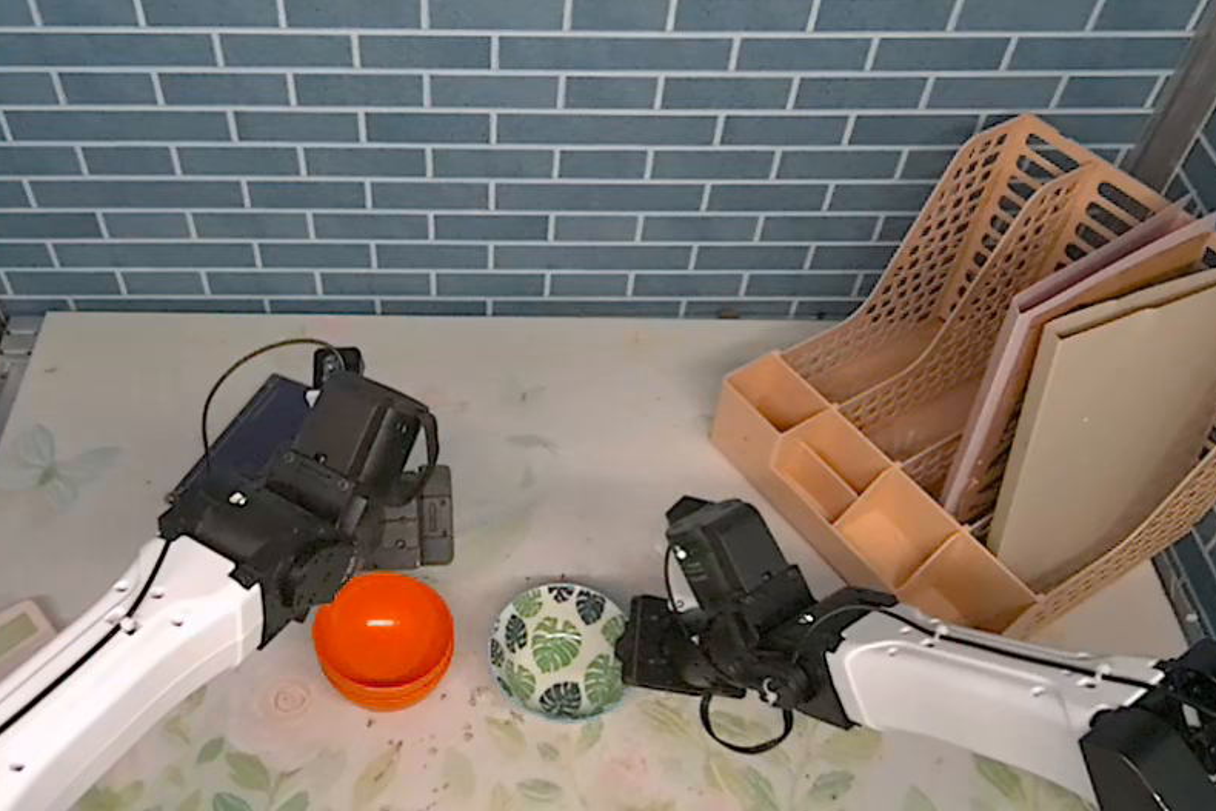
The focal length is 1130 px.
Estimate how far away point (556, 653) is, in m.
0.962
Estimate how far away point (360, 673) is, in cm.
90.7
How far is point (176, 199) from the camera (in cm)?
114.0
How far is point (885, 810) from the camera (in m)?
0.901
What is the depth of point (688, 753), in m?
0.930
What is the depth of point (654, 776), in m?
0.915
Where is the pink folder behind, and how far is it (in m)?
(976, 474), 0.940 m
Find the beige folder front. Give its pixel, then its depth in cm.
(1125, 394), 96.5 cm
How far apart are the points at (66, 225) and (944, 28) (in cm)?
86.9
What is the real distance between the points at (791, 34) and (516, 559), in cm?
53.3
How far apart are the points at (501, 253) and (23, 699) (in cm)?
81.1
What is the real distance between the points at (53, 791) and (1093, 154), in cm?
97.3
